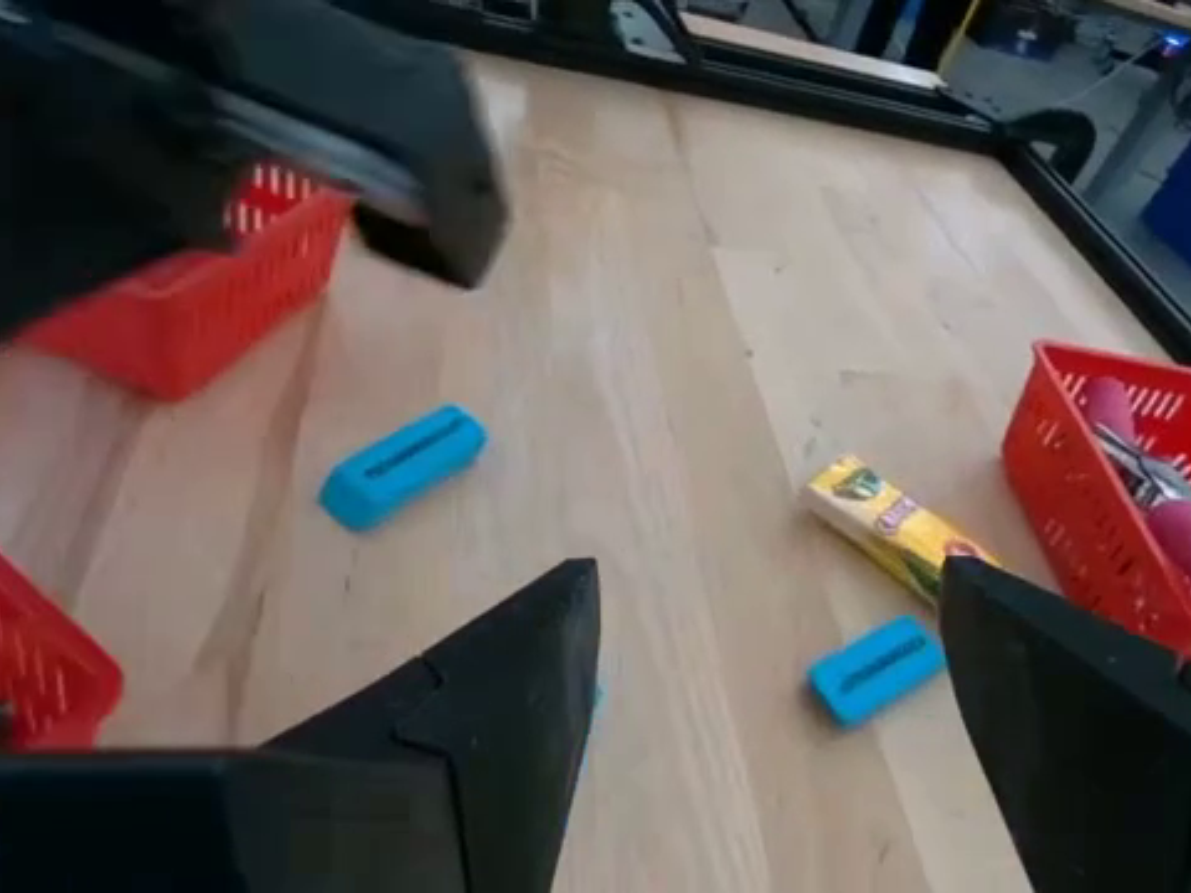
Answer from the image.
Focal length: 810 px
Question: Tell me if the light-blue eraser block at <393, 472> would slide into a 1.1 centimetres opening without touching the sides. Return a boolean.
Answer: false

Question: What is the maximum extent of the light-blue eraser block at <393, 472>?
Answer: about 5.9 centimetres

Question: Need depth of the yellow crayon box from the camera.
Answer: about 30.1 centimetres

